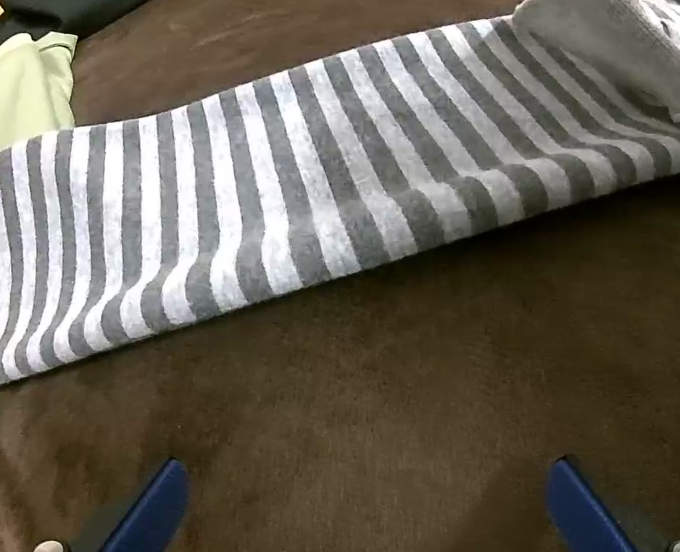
(1) How far away from the viewer does the striped garment @ [251, 168] sit? Tell me briefly. If something is missing from the image, reply "N/A".
Solution: Estimated at 0.180 m.
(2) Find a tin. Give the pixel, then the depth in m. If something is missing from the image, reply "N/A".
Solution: N/A
